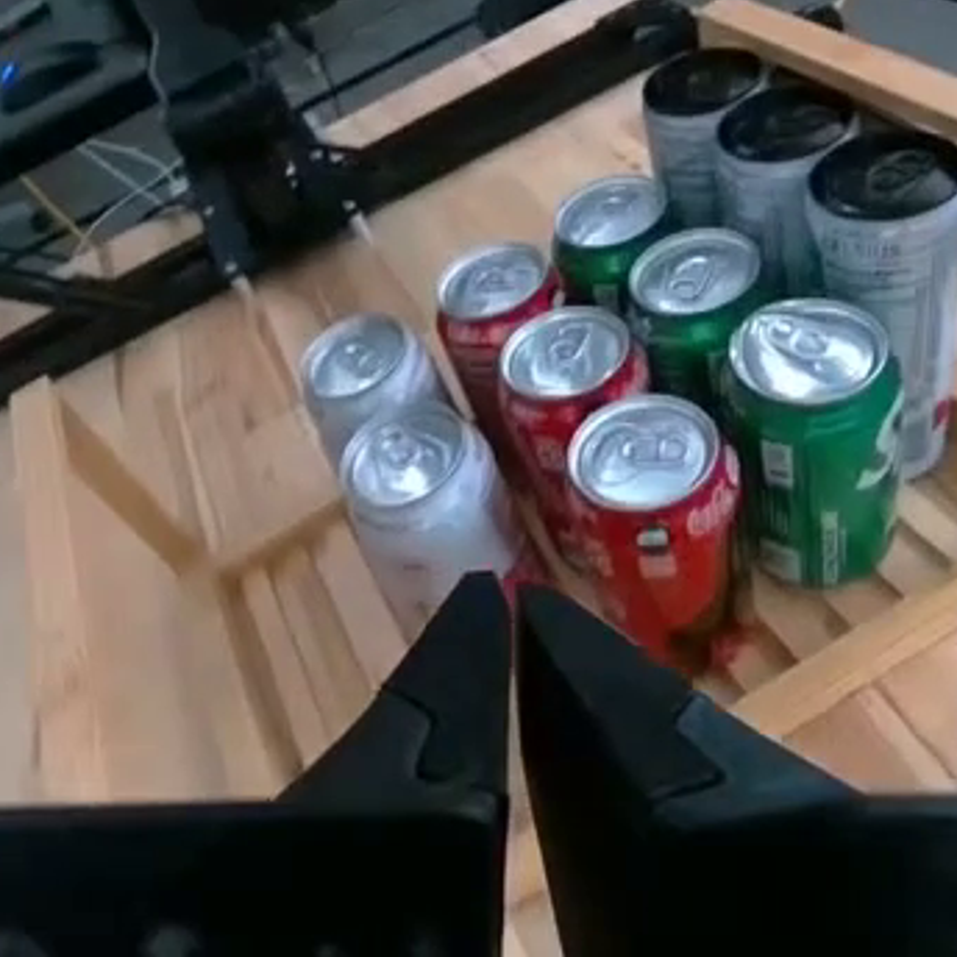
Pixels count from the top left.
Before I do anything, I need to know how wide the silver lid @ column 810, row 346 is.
5.4 cm

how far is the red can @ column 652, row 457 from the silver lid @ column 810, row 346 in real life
7.2 cm

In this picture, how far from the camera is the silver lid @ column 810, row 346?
32.7 cm

